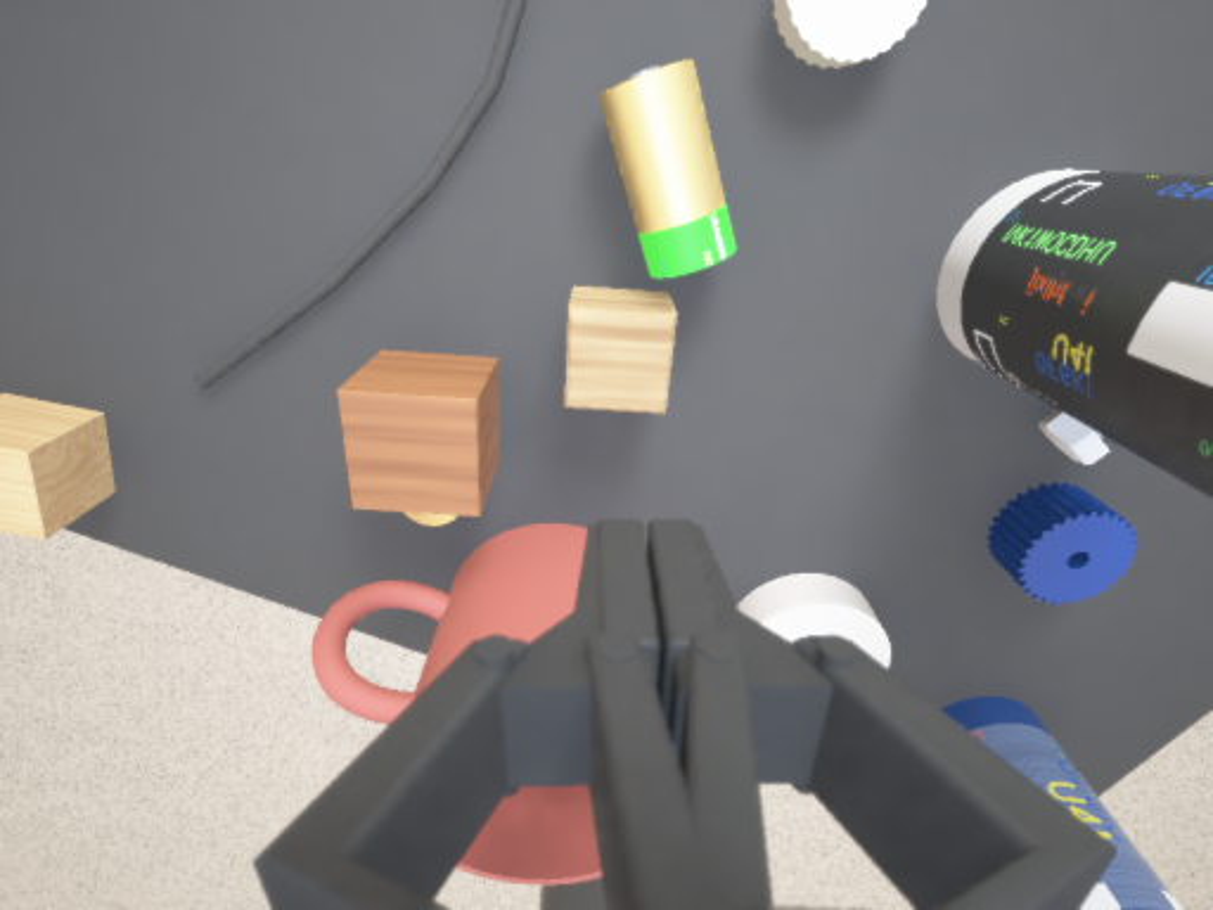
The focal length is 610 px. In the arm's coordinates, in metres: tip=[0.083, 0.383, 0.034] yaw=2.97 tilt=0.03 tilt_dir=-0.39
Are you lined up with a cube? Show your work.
Cube: at (619, 349)
Spot straight below the gripper: (628, 400)
Error right in the picture ~ -0.003 m
Error up in the picture ~ 0.016 m
Picture right, in the arm's axes = (cos(yaw), sin(yaw)) = (cos(2.97), sin(2.97)) = (-0.985, 0.171)
Picture up, in the arm's axes = (-sin(yaw), cos(yaw)) = (-0.171, -0.985)
Move = error right * picture right + error up * picture up = -0.003 * (-0.985, 0.171) + 0.016 * (-0.171, -0.985) = (0.000, -0.016) m
Goal = tip + move = (0.083, 0.383) + (0.000, -0.016) = (0.083, 0.367) m
Distance to move = sqrt(0.000**2 + (-0.016)**2) = 0.016 m
Lined up (within 0.02 m)? 0.016 < 0.02, so yes
